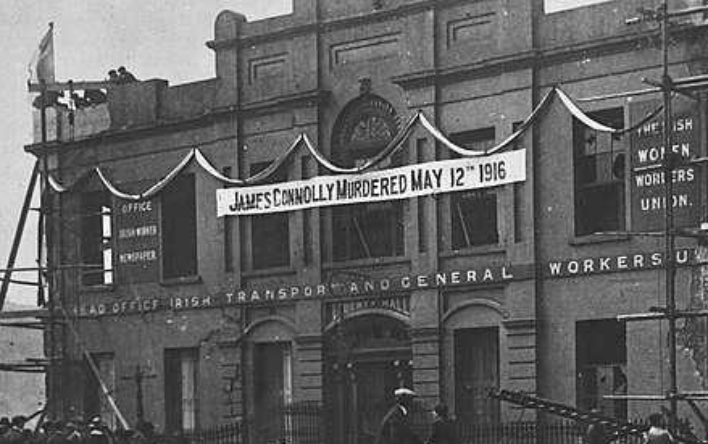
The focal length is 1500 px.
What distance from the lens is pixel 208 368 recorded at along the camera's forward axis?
3210cm

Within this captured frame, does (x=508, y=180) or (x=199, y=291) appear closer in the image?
(x=508, y=180)

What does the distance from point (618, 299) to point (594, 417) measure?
437 cm

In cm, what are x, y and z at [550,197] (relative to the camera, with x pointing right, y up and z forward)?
(358, 44, 2728)

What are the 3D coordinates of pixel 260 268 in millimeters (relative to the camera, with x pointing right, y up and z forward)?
(-1960, -980, 31545)

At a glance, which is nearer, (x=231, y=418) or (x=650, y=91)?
(x=650, y=91)

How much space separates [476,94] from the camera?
28.4m

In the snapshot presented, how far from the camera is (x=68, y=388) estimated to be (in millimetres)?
34326

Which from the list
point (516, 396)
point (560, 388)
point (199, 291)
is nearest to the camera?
point (516, 396)

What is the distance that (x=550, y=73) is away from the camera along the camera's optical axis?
27.4m

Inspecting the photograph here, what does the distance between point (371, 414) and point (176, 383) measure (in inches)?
207

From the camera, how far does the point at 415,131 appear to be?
2889 centimetres

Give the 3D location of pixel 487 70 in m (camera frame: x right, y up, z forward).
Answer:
(2.51, 2.84, 28.08)

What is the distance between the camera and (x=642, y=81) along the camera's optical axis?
25718mm

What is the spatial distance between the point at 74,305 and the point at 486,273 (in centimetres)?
1113

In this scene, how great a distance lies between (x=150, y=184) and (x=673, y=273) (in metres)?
13.5

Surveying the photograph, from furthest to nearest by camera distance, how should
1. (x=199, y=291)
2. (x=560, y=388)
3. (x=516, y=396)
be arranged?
(x=199, y=291), (x=560, y=388), (x=516, y=396)

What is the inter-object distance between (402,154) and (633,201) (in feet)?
17.0

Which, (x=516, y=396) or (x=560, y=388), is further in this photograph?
(x=560, y=388)

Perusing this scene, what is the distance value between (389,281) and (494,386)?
304 centimetres

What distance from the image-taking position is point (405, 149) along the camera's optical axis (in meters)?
29.0

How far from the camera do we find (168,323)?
3287cm

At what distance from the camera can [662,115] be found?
25432 millimetres
